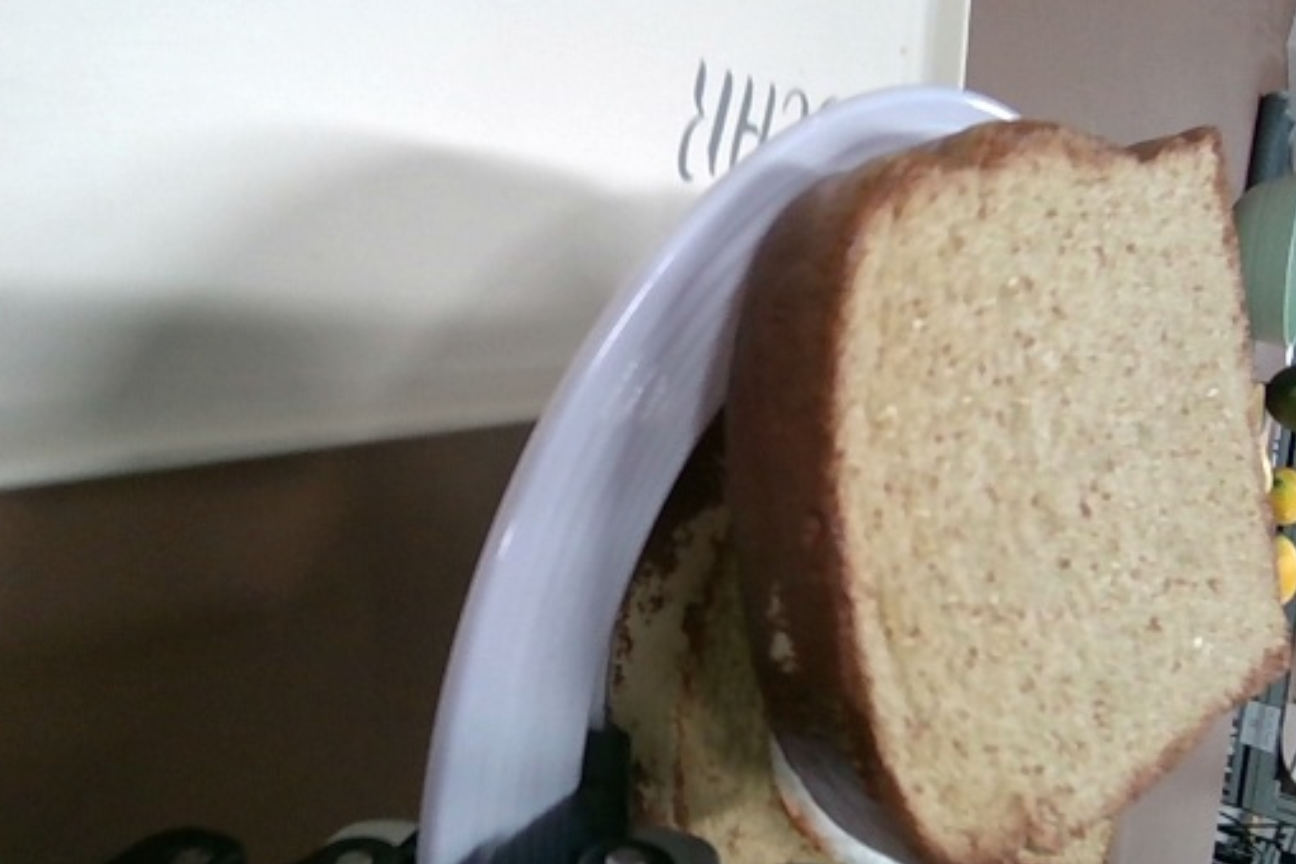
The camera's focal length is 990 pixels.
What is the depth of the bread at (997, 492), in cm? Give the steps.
Physical span ≈ 10.8 cm
Edge pixels: (951, 137), (1044, 856)
Apparent span = √((1044 − 951)² + (856 − 137)²) = 725 px
Depth = focal length × physical span / apparent span = 990 × 10.8 / 725 = 14.7 cm
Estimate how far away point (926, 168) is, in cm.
13.5
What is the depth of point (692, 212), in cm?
13.1
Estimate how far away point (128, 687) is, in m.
0.160
